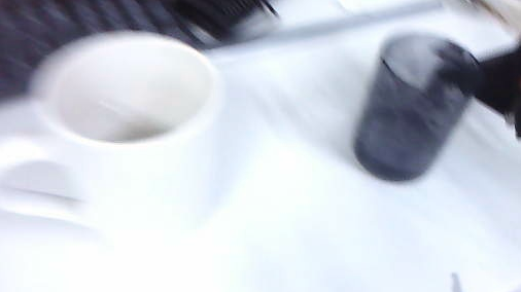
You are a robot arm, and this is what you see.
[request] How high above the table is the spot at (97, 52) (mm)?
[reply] 115 mm
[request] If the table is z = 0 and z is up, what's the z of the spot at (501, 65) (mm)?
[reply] 94 mm
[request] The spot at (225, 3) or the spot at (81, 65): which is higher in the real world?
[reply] The spot at (81, 65)
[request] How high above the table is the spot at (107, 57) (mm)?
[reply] 109 mm
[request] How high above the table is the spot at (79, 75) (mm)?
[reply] 106 mm
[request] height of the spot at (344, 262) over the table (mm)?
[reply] 0 mm
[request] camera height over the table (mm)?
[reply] 293 mm
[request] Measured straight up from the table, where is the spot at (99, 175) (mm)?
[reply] 95 mm
